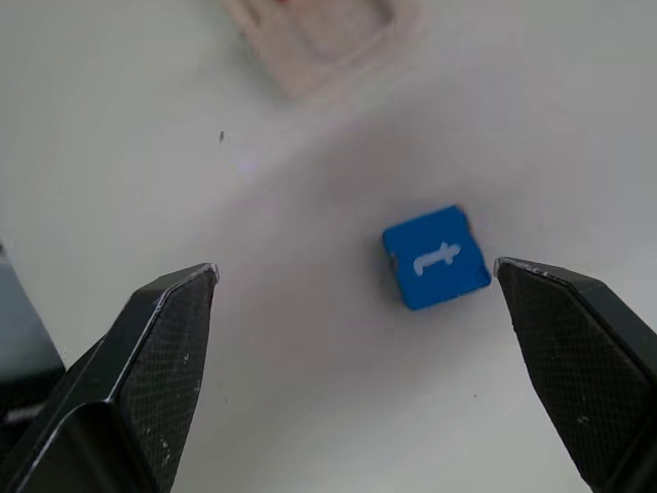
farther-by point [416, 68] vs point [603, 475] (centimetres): 8.2
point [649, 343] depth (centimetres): 6.1
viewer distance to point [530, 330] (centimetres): 8.8
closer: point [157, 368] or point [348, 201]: point [157, 368]
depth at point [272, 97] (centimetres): 15.1
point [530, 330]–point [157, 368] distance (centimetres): 7.6
